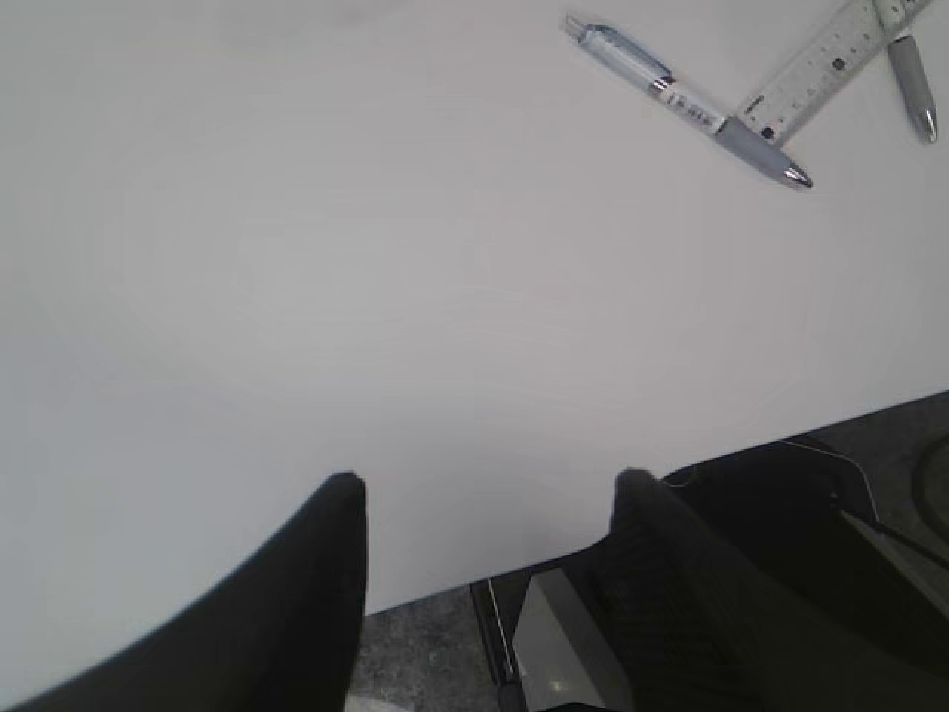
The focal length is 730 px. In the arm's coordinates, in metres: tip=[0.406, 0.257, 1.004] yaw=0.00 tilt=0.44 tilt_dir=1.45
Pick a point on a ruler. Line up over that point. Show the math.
Ruler: at (865, 25)
Where the gripper would land: (456, 429)
Error right in the picture ≈ 0.208 m
Error up in the picture ≈ 0.206 m
Picture right, in the arm's axes = (cos(yaw), sin(yaw)) = (cos(0.00), sin(0.00)) = (1.000, 0.000)
Picture up, in the arm's axes = (-sin(yaw), cos(yaw)) = (0.000, 1.000)
Move = error right · picture right + error up · picture up = 0.208 · (1.000, 0.000) + 0.206 · (0.000, 1.000) = (0.208, 0.206) m
Goal = tip + move = (0.406, 0.257) + (0.208, 0.206) = (0.614, 0.463) m
Length of the move = √(0.208² + 0.206²) = 0.293 m
Already lined up (within 0.02 m)? 0.293 ≥ 0.02, so no
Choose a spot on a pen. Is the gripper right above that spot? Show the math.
Pen: at (601, 40)
Where the gripper would land: (456, 429)
Error right in the picture ≈ 0.071 m
Error up in the picture ≈ 0.193 m
Picture right, in the arm's axes = (cos(yaw), sin(yaw)) = (cos(0.00), sin(0.00)) = (1.000, 0.000)
Picture up, in the arm's axes = (-sin(yaw), cos(yaw)) = (0.000, 1.000)
Move = error right · picture right + error up · picture up = 0.071 · (1.000, 0.000) + 0.193 · (0.000, 1.000) = (0.071, 0.193) m
Goal = tip + move = (0.406, 0.257) + (0.071, 0.193) = (0.477, 0.450) m
Length of the move = √(0.071² + 0.193²) = 0.206 m
Lined up (within 0.02 m)? 0.206 ≥ 0.02, so no
